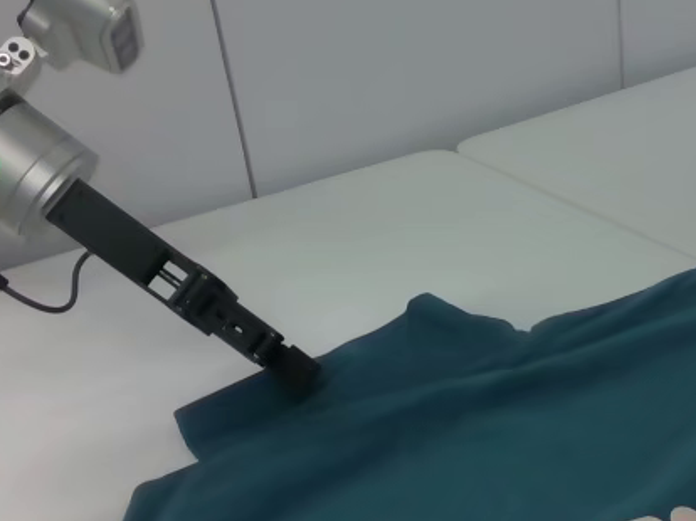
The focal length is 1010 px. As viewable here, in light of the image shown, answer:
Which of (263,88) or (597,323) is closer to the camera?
(597,323)

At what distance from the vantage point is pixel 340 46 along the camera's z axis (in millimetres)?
896

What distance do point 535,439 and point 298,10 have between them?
51.3 cm

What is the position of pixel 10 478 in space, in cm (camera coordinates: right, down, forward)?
(-17.3, 11.2, 54.6)

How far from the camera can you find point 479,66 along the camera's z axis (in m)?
0.95

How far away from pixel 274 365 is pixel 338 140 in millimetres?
423

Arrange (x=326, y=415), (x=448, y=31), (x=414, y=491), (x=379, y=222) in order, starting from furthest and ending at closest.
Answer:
(x=448, y=31), (x=379, y=222), (x=326, y=415), (x=414, y=491)

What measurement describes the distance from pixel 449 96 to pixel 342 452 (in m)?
0.53

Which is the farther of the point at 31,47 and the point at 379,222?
the point at 379,222

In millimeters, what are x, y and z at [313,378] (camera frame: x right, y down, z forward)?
(-19, 65, 562)

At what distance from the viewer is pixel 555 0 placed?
3.123 ft

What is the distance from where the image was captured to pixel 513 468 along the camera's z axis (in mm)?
458

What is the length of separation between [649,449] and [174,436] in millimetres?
250

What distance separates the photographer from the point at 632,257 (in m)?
0.65

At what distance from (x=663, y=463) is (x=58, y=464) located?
0.31 m

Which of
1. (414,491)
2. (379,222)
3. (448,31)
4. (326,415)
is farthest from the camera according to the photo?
(448,31)

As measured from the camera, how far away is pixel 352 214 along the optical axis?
0.82m

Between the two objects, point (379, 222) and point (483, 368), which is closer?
point (483, 368)

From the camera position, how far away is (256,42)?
0.87 metres

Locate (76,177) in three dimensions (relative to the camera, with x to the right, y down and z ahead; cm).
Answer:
(-12.5, -3.9, 48.4)

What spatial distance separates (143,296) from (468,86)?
0.39 meters

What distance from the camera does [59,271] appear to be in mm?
810

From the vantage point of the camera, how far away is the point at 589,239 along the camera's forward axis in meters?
0.69
